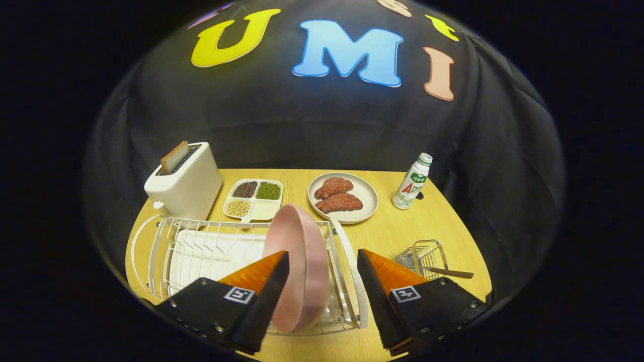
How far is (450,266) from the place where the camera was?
0.296m

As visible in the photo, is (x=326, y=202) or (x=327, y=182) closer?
(x=326, y=202)

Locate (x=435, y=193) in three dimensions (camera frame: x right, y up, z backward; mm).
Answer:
(444, -27, -573)

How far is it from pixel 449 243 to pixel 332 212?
36.7 centimetres

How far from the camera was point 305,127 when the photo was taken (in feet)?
1.672

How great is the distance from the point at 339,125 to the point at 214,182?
0.451 m

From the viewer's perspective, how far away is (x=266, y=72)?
0.353 m

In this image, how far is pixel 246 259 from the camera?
277 mm

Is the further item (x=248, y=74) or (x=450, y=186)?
(x=450, y=186)

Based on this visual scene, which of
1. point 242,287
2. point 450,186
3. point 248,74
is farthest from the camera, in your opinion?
point 450,186

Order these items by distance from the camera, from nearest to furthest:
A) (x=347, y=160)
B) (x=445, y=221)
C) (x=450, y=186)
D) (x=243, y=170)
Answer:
(x=445, y=221), (x=243, y=170), (x=347, y=160), (x=450, y=186)

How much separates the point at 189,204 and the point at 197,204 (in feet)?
0.112

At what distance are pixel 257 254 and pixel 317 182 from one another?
11.76 inches

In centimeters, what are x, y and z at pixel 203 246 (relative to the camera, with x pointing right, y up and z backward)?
(-27.8, -15.3, -27.0)

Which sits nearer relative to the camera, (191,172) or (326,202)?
(191,172)

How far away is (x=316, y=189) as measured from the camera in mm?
488

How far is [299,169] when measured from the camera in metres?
0.593

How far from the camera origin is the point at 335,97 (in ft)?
1.468

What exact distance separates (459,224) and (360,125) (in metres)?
0.534

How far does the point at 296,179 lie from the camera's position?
21.40 inches

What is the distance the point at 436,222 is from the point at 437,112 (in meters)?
0.496

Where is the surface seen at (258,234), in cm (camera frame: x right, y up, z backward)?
(-15.5, -12.1, -33.9)

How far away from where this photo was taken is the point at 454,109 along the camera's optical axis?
1.576 feet
